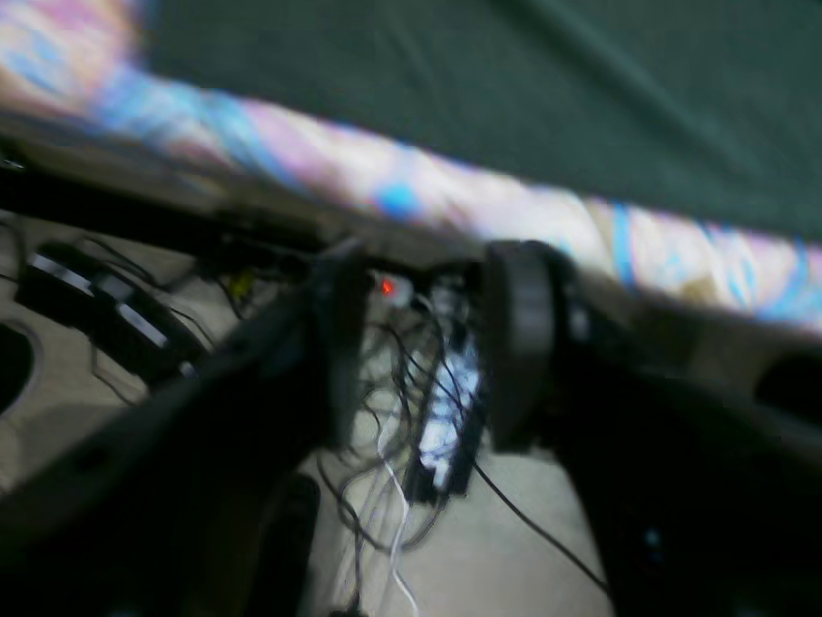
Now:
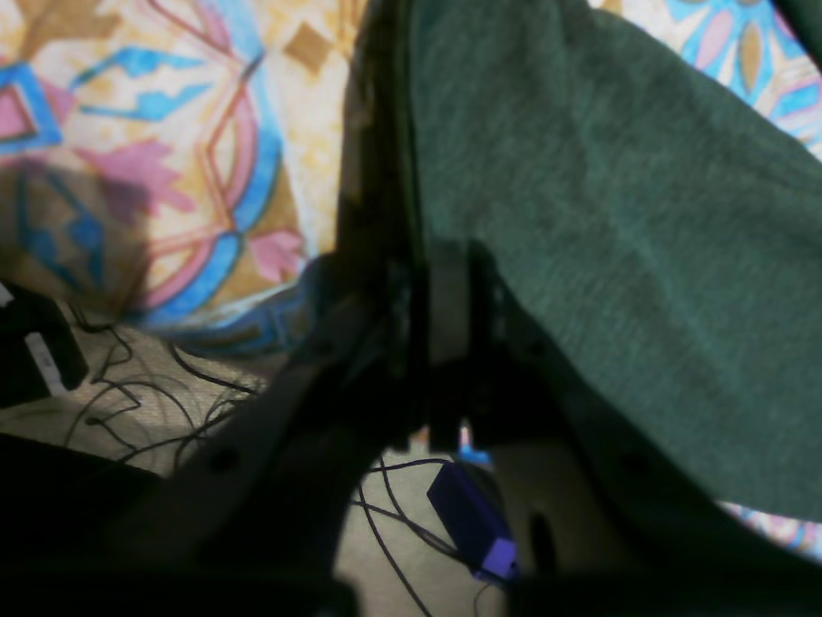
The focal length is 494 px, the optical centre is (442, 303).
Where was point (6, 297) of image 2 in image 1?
[158, 338]
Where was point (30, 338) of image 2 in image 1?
[181, 368]
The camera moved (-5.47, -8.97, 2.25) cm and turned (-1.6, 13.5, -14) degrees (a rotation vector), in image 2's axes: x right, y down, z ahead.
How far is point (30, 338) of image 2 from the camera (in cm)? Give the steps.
Same point in image 1: (181, 368)
Lens distortion: small
With the camera's turn undone = (181, 368) rotated by (1.6, -13.5, 14) degrees = (1, 272)
Disparity in y = 272 - 338 = -66 px
Pixels from centre = 272 - 303 = -31 px
Depth = (focal length · move down - pixels from centre · move ahead) / disparity = (494 · (-8.97) - (-31) · 2.25) / (-66) = (-4431.18 - (-69.75)) / (-66) = -4361.43 / (-66) = 66.1 cm
